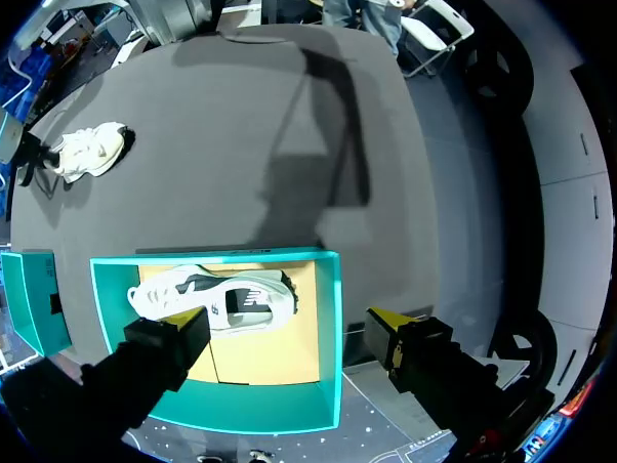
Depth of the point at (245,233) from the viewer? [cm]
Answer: That's 37.3 centimetres.
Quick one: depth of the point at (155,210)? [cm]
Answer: Looks like 34.9 centimetres.
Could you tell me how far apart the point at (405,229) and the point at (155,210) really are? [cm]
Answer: About 50.6 centimetres apart.
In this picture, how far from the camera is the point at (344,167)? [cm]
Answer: 40.2 centimetres.
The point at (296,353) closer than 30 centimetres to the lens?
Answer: No.
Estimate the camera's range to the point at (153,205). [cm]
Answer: Close to 34.9 centimetres.
